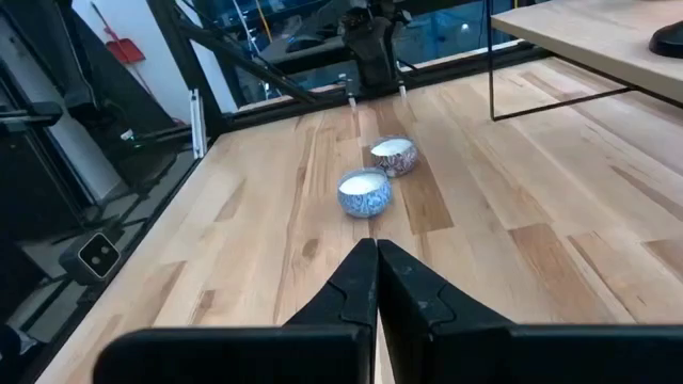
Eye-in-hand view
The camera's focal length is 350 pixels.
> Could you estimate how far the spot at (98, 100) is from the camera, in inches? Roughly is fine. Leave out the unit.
30
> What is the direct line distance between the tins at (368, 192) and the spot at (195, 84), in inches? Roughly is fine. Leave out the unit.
21
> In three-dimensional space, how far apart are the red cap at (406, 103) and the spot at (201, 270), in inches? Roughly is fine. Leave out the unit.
Not visible
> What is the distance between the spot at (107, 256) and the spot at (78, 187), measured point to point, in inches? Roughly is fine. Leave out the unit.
107
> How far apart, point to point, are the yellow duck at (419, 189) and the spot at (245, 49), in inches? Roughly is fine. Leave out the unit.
Not in view
